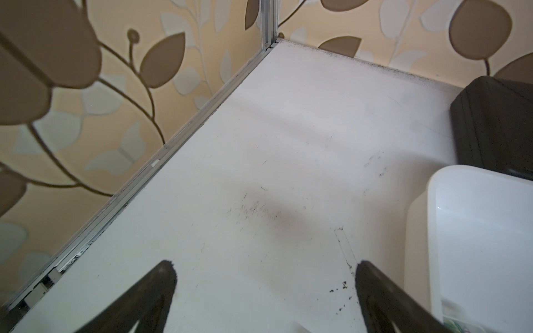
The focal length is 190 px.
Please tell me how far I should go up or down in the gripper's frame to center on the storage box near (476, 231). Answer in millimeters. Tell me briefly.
Move the gripper 89 millimeters down.
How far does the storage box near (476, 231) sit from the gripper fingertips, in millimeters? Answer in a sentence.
The storage box near (476, 231) is located 305 millimeters from the end effector's fingertips.
